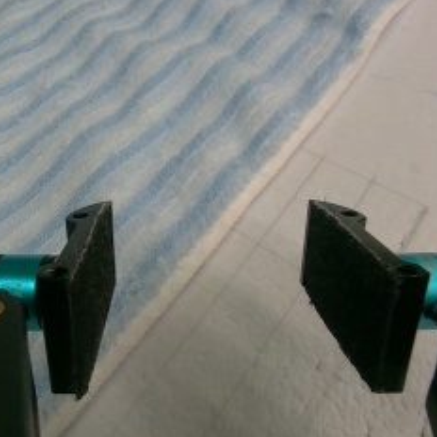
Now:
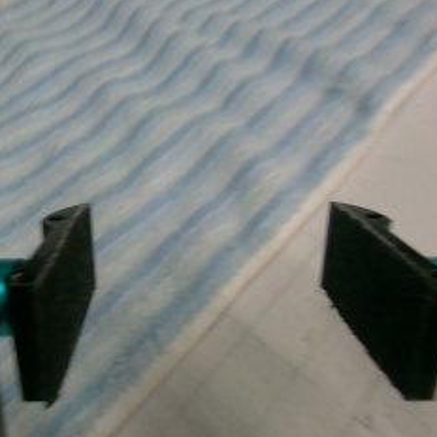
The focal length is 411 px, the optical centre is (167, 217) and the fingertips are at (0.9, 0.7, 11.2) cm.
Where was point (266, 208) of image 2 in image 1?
[267, 126]
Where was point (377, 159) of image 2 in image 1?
[369, 77]
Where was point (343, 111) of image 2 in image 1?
[332, 34]
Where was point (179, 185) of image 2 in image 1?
[176, 113]
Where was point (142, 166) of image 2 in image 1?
[136, 97]
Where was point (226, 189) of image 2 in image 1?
[224, 113]
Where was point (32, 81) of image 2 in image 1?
[13, 26]
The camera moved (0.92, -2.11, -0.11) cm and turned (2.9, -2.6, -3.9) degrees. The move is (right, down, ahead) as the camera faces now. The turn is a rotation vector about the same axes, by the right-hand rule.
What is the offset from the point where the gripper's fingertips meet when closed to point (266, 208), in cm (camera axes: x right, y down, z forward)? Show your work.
Same point in image 1: (267, 126)
Lens distortion: small
With the camera's turn undone = (267, 126) rotated by (-2.9, 2.6, 3.9) degrees = (291, 154)
Disparity in y = 154 - 208 = -54 px
Pixels from centre = 154 - 217 = -63 px
Depth = (focal length * move down - pixels from centre * move ahead) / disparity = (411 * (-2.11) - (-63) * (-0.11)) / (-54) = (-867.21 - 6.93) / (-54) = -874.14 / (-54) = 16.2 cm
Right of the camera = (x - centre x) * depth / focal length = (266 - 167) * 16.2 / 411 = 3.9 cm
Down from the camera = (y - centre y) * depth / focal length = (208 - 217) * 16.2 / 411 = -0.4 cm
From the fingertips = (right, down, depth) - fingertips = (3.9, -0.4, 16.2) - (0.9, 0.7, 11.2) = (3.0, -1.1, 5.0) cm
Is that point where the fingertips would close? no
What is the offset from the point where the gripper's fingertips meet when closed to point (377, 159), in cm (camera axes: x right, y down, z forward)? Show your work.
Same point in image 1: (369, 77)
Lens distortion: small
With the camera's turn undone = (369, 77) rotated by (-2.9, 2.6, 3.9) degrees = (398, 111)
Disparity in y = 111 - 159 = -48 px
Pixels from centre = 111 - 217 = -106 px
Depth = (focal length * move down - pixels from centre * move ahead) / disparity = (411 * (-2.11) - (-106) * (-0.11)) / (-48) = (-867.21 - 11.66) / (-48) = -878.87 / (-48) = 18.3 cm
Right of the camera = (x - centre x) * depth / focal length = (377 - 167) * 18.3 / 411 = 9.4 cm
Down from the camera = (y - centre y) * depth / focal length = (159 - 217) * 18.3 / 411 = -2.6 cm
From the fingertips = (right, down, depth) - fingertips = (9.4, -2.6, 18.3) - (0.9, 0.7, 11.2) = (8.5, -3.3, 7.1) cm
Is that point where the fingertips would close? no
